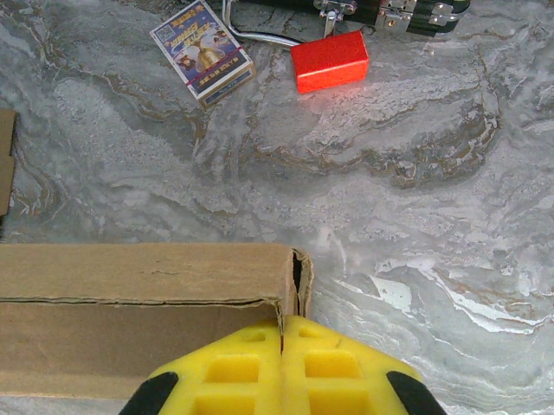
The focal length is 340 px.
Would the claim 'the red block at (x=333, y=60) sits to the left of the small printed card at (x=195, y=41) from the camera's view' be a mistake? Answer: yes
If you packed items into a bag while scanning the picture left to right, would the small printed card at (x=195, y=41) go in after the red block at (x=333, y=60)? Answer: no
